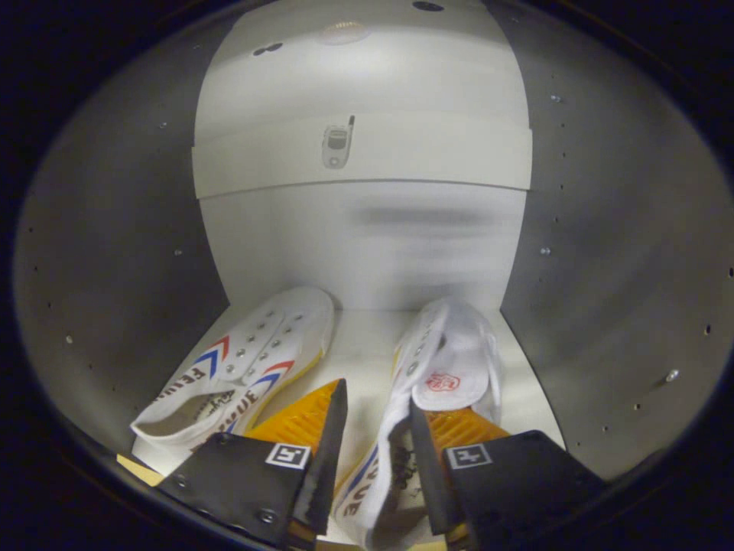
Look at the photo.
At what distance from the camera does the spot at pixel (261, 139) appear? approximately 0.199m
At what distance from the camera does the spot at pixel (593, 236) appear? approximately 0.109m
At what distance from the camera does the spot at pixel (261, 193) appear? approximately 0.229m
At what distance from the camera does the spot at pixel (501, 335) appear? approximately 0.224m
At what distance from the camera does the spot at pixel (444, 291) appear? approximately 0.269m
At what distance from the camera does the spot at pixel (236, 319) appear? approximately 0.282m
